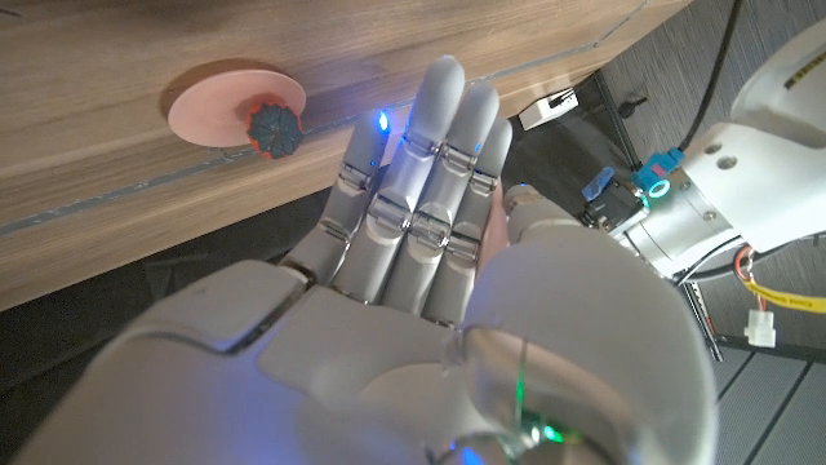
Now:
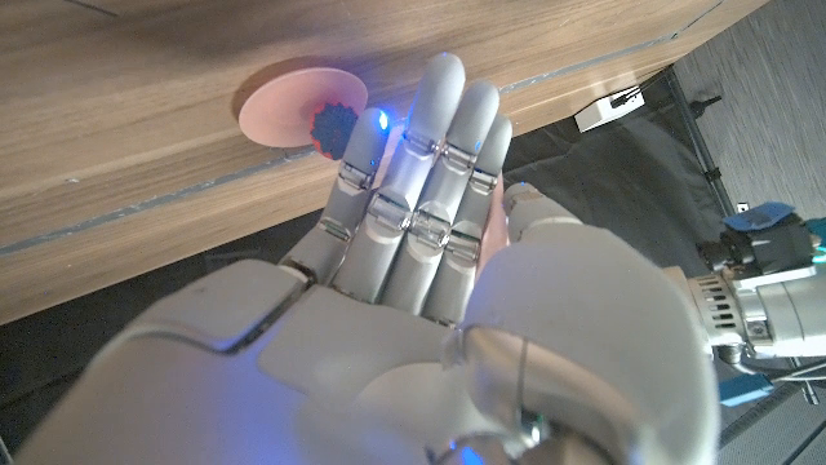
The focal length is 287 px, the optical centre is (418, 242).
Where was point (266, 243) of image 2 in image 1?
[216, 247]
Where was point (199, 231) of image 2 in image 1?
[134, 237]
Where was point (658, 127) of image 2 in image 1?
[592, 125]
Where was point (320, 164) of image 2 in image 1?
[264, 164]
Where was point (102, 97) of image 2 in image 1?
[5, 96]
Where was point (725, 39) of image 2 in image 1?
[648, 47]
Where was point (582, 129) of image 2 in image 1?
[526, 128]
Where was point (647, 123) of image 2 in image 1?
[582, 122]
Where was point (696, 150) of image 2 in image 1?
[623, 146]
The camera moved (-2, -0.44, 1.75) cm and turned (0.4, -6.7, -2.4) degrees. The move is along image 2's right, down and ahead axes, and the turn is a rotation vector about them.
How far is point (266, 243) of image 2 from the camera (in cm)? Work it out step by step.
Same point in image 1: (216, 247)
Lens distortion: small
With the camera's turn undone = (216, 247) rotated by (-0.4, 6.7, 2.4) degrees = (262, 241)
Disparity in x = 262 − 266 = -4 px, too small to triangulate
Depth ≈ 53.8 cm
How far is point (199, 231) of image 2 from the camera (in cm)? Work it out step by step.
Same point in image 1: (134, 237)
Lens distortion: small
With the camera's turn undone = (134, 237) rotated by (-0.4, 6.7, 2.4) degrees = (194, 229)
Disparity in x = 194 − 199 = -5 px, too small to triangulate
Depth ≈ 40.8 cm
